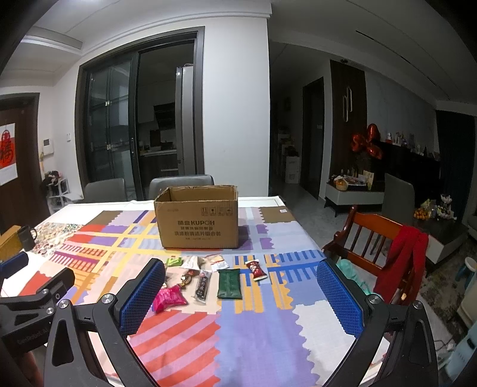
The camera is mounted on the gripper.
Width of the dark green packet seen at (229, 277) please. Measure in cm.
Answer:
4.9 cm
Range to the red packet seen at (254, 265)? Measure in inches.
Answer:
About 17.1 in from the camera.
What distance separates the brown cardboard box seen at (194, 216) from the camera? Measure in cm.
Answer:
Estimated at 48.0 cm.
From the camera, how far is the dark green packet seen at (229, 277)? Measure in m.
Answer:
About 0.406 m from the camera.
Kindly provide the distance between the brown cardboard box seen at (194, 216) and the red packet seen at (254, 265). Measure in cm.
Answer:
Straight line: 20.0 cm.
